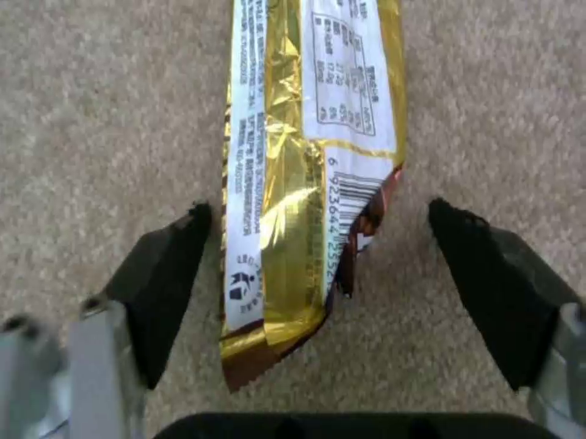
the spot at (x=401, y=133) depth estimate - 117 millimeters
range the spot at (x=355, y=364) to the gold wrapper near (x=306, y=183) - 61 millimeters
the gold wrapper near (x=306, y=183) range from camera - 95 millimeters
